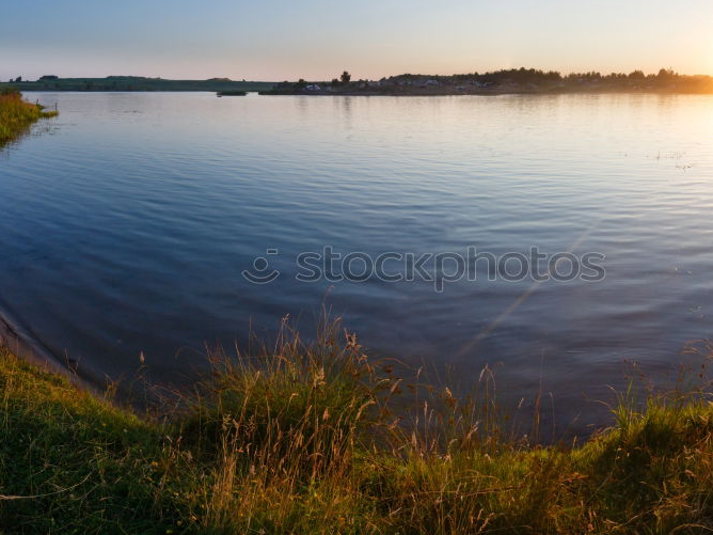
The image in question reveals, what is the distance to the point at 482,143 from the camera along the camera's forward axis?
36.0m

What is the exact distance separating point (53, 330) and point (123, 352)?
1.71 m

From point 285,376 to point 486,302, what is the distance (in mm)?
6115

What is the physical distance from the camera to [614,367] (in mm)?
8555

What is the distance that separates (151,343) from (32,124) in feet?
156

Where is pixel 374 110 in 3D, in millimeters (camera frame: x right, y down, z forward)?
(1908, -16368, 70031)

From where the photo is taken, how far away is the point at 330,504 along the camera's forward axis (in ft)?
15.3

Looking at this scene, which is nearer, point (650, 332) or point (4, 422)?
point (4, 422)

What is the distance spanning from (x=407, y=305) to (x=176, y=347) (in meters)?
3.74

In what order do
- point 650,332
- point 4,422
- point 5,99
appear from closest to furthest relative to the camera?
point 4,422 → point 650,332 → point 5,99

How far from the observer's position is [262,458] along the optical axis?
475 centimetres

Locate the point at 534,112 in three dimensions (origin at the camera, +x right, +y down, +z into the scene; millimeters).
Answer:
(17381, -15150, 64120)

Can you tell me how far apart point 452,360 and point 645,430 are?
11.4 ft

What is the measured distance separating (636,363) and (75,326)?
27.5 ft

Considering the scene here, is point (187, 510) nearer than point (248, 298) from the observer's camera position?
Yes

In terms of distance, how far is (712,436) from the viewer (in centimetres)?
568

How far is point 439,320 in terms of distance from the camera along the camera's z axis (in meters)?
10.5

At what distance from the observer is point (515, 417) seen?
292 inches

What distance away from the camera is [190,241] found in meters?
16.1

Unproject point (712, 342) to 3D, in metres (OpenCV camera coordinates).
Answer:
(5.09, 1.07, 9.12)

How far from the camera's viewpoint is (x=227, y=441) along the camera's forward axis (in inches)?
228

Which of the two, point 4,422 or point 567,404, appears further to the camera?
point 567,404

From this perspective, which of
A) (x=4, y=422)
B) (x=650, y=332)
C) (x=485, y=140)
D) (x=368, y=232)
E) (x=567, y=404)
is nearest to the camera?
(x=4, y=422)
